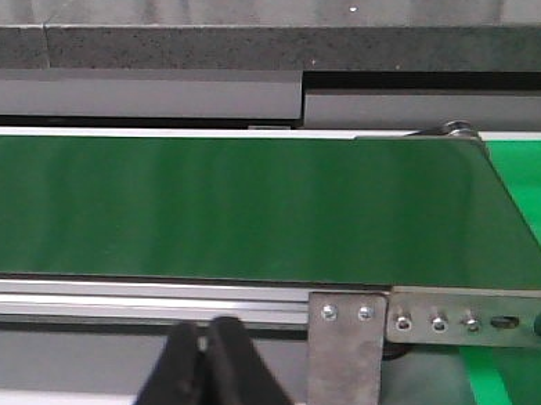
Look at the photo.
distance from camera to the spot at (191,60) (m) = 0.575
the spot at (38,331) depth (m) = 0.381
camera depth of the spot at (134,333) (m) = 0.383
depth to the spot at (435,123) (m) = 0.621
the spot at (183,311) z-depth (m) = 0.312
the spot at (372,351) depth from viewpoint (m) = 0.321
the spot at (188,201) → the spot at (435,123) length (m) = 0.322
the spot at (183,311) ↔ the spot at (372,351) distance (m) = 0.089
